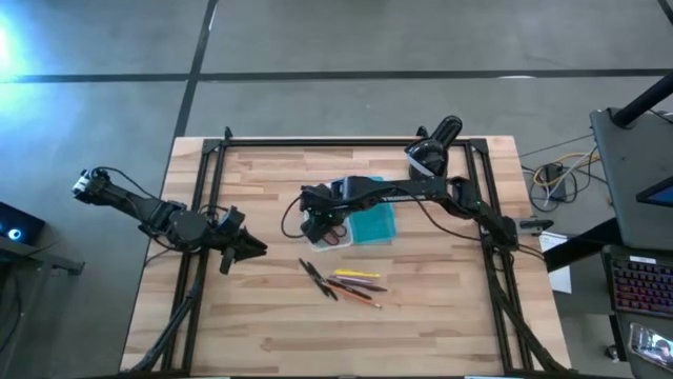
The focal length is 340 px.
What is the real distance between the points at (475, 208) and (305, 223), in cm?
41.3
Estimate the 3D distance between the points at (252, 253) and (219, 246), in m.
0.08
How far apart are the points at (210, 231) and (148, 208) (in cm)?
14.6
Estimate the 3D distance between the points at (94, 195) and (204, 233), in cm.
27.5
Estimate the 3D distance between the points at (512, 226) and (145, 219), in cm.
92.4
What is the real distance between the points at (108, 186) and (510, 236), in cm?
100.7
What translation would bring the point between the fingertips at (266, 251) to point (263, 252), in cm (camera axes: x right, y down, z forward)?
-0.4, 0.0, -1.7
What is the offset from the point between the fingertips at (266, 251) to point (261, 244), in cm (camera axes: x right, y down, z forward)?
-1.3, -1.6, 0.1
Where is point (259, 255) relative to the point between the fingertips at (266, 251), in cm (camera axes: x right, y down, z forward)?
-1.5, 0.7, -1.6
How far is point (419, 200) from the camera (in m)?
0.73
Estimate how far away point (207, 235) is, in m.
0.78
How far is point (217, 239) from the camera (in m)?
0.78
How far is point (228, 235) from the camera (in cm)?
78.5
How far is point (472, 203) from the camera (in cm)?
72.3
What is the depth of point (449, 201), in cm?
71.1
